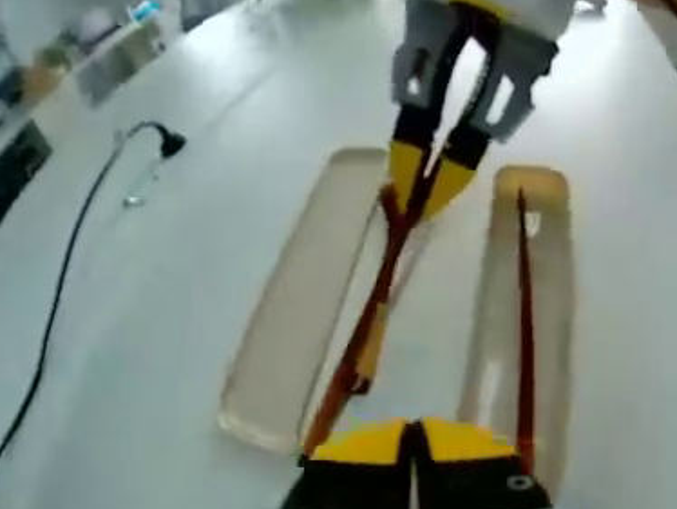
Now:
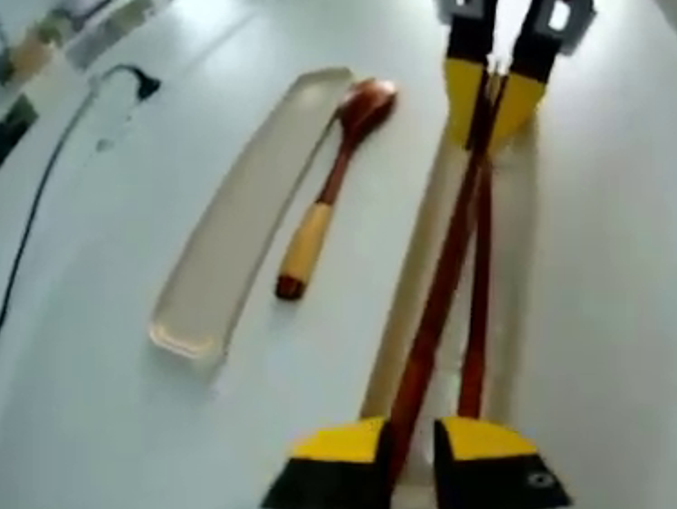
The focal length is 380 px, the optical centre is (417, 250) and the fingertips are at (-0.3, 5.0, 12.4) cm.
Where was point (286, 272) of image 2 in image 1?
[352, 368]
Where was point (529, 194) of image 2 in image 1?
[565, 260]
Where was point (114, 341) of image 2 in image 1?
[176, 422]
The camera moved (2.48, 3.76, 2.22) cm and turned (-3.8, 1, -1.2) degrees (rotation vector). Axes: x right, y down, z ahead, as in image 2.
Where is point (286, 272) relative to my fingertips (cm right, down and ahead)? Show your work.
Same point in image 1: (352, 368)
Lens distortion: small
Without the rotation = (352, 368) rotated by (3.8, -1, 1.2) degrees = (344, 340)
Parallax in y = 340 - 272 = 68 px
Pixels from centre = 340 - 250 = 90 px
Depth = (focal length * move down - pixels from centre * move ahead) / parallax = (380 * 3.76 - 90 * 2.22) / 68 = (1428.8 - 199.8) / 68 = 1229 / 68 = 18.1 cm
Right of the camera ~ -6.5 cm
Down from the camera ~ 1.1 cm
Offset = (right, down, depth) - fingertips = (-6.5, 1.1, 18.1) - (-0.3, 5.0, 12.4) = (-6.2, -3.9, 5.7) cm
Between the fingers? no
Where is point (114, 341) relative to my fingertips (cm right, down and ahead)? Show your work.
Same point in image 1: (176, 422)
Lens distortion: too large to triangulate
Depth ~ 17.1 cm
Right of the camera ~ -18.4 cm
Down from the camera ~ 5.5 cm
Offset = (right, down, depth) - fingertips = (-18.4, 5.5, 17.1) - (-0.3, 5.0, 12.4) = (-18.1, 0.5, 4.7) cm
Between the fingers? no
